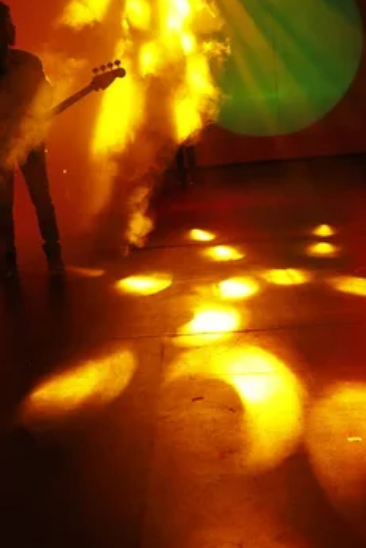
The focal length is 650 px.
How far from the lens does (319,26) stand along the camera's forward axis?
9.69 metres

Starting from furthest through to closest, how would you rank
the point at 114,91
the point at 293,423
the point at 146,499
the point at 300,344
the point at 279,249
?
the point at 114,91
the point at 279,249
the point at 300,344
the point at 293,423
the point at 146,499

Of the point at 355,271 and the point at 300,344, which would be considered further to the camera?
the point at 355,271

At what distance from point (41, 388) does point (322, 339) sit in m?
1.27

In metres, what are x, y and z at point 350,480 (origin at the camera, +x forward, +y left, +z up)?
(1.93, -0.49, -0.60)

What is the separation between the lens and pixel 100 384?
2.69m

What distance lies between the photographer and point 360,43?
31.8 ft

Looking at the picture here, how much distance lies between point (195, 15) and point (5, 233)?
20.8 feet

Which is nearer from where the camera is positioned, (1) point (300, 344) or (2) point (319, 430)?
(2) point (319, 430)

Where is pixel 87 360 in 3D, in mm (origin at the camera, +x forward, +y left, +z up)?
(2944, 434, -393)

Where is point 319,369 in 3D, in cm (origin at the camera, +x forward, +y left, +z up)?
(269, -55, -39)

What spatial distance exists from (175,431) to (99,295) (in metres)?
1.74

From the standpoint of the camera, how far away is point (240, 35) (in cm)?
970

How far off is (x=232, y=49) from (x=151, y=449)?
8.60m

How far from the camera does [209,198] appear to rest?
24.2 ft

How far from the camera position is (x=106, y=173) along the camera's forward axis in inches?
324

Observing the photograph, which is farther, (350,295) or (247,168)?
(247,168)

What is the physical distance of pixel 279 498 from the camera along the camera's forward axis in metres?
1.86

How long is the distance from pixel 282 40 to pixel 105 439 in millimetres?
8717

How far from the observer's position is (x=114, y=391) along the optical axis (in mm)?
2604

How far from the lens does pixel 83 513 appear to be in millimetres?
1828

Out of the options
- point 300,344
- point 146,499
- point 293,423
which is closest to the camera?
point 146,499

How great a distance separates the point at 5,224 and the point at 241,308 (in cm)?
189
